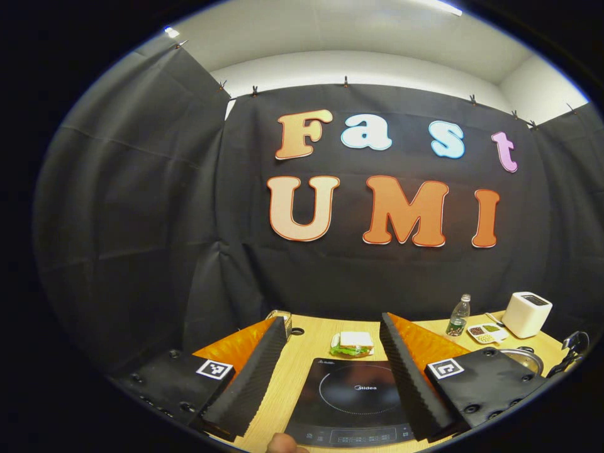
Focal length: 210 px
the desk at (311,334)/the spot at (317,317) farther from lens: the spot at (317,317)
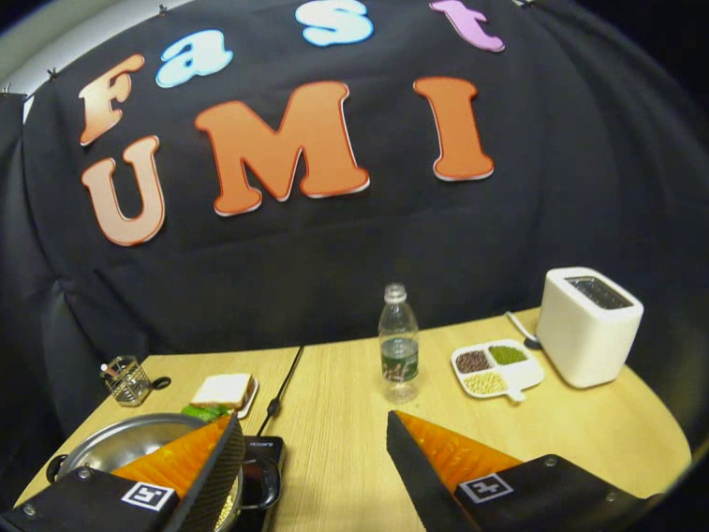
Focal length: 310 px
the spot at (352,482)/the spot at (348,444) farther from lens: the spot at (348,444)
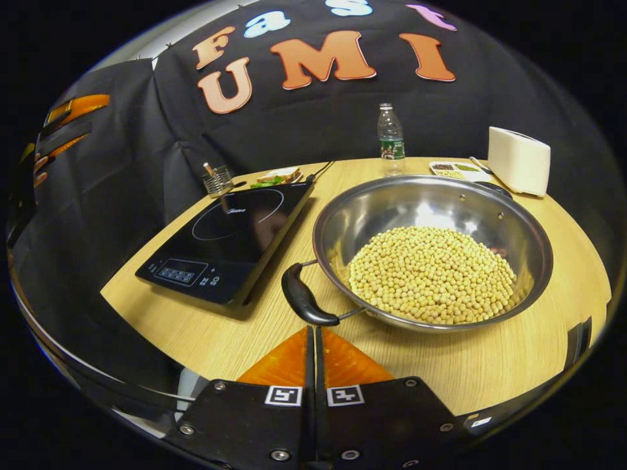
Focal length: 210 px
the spot at (368,168)/the black induction cooktop at (228,238) farther from lens: the spot at (368,168)
